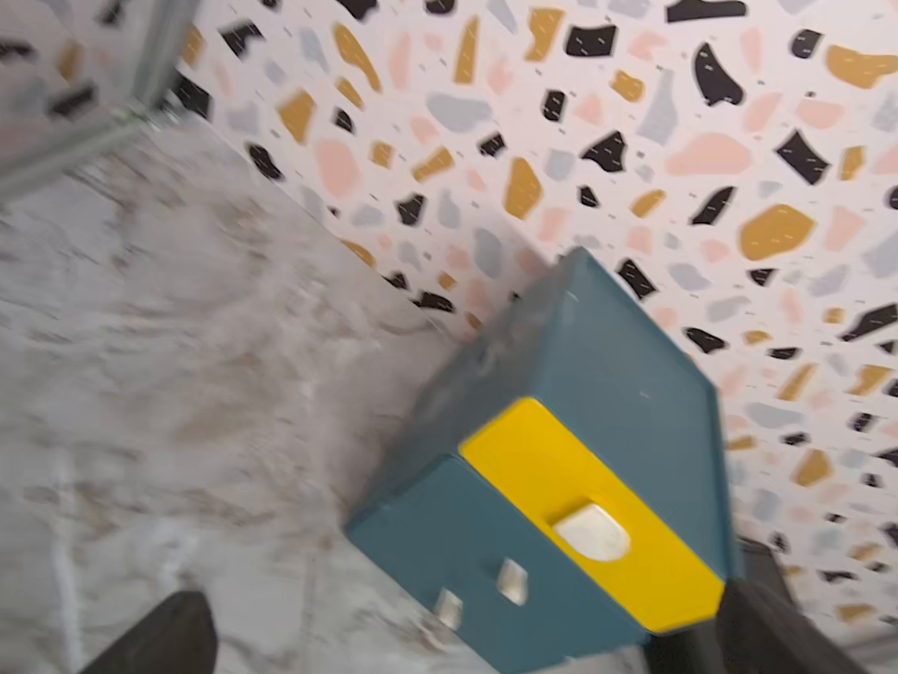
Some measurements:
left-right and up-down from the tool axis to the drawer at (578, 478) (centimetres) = right by 6.4 and down by 12.8
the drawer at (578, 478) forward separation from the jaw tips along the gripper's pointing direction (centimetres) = 17.0
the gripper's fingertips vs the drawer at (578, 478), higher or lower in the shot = lower
